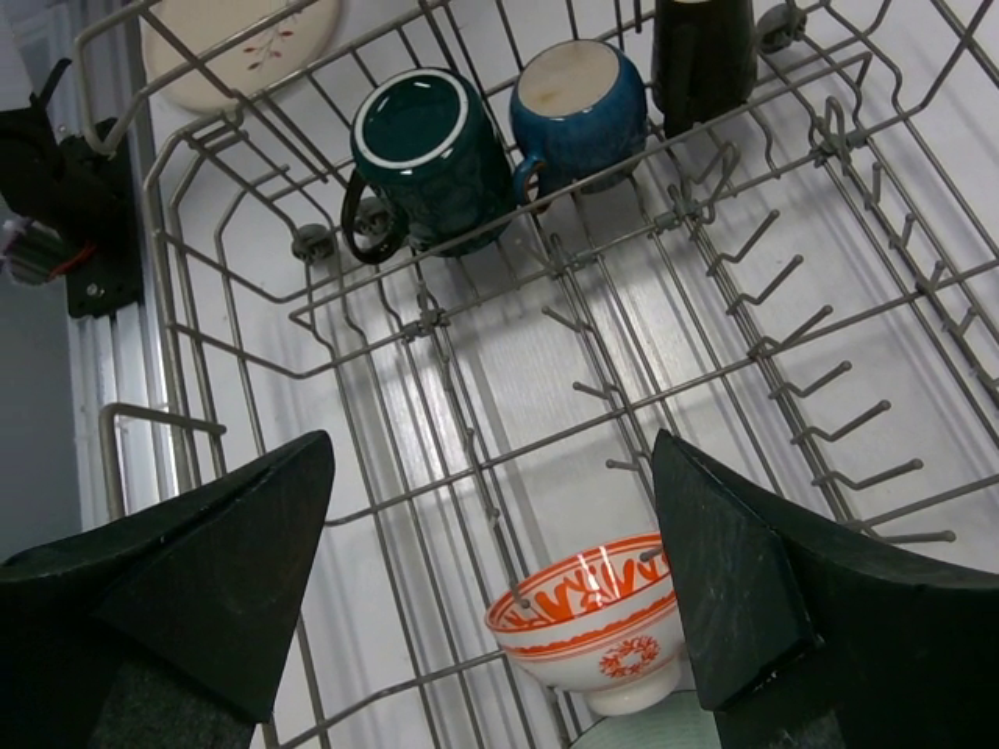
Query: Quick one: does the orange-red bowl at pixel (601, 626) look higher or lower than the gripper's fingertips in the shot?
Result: Lower.
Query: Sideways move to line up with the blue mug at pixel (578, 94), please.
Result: 4.2 centimetres to the right.
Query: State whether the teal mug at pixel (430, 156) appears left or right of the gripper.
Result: Left.
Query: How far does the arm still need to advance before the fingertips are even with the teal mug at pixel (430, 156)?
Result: 22.7 centimetres.
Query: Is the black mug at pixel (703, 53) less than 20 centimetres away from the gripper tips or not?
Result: No.
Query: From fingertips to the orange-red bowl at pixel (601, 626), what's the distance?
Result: 15.1 centimetres.
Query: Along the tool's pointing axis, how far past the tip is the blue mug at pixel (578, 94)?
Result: 27.1 centimetres.
